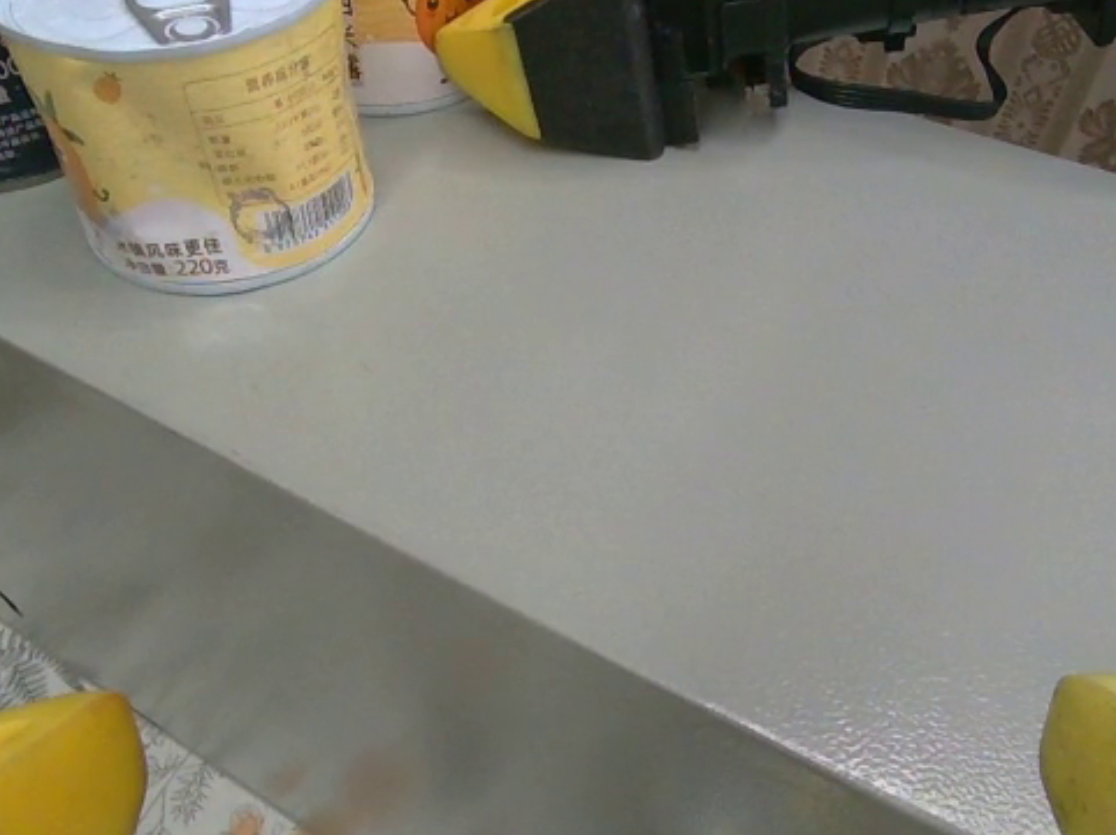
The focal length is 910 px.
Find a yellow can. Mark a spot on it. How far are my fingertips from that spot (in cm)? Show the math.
Where the fingertips would meet: at (591, 728), depth ≈ 9.4 cm
Yellow can: at (172, 35), depth ≈ 18.1 cm
Ahead = object depth − fingertip depth = 18.1 − 9.4 = 8.7 cm
Right of the fingertips ≈ -8.3 cm
Down from the fingertips ≈ -10.8 cm
Distance = √(ahead² + right² + down²) = √(8.7² + (-8.3)² + (-10.8)²) = 16.2 cm
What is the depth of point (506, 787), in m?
0.23
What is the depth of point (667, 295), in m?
0.22
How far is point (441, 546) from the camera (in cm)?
17.1
